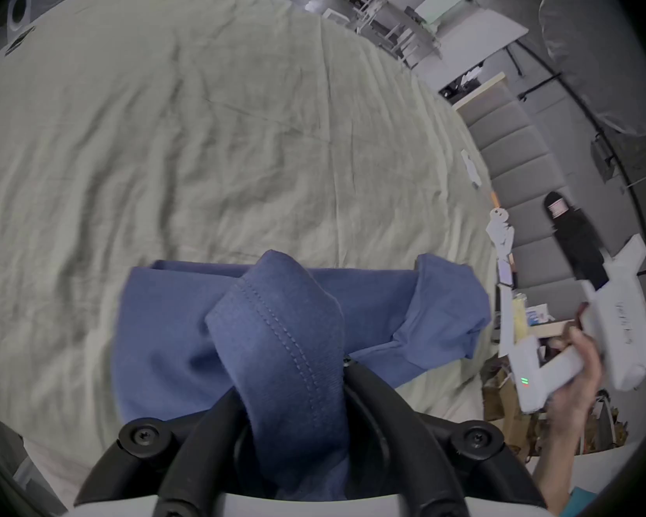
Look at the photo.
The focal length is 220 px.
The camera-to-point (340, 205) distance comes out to 0.248 meters.
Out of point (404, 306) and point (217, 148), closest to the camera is point (217, 148).
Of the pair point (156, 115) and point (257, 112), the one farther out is point (257, 112).
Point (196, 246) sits 0.157 meters from the camera.
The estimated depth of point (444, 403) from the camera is 0.280 meters.
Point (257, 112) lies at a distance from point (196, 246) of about 0.175 meters.
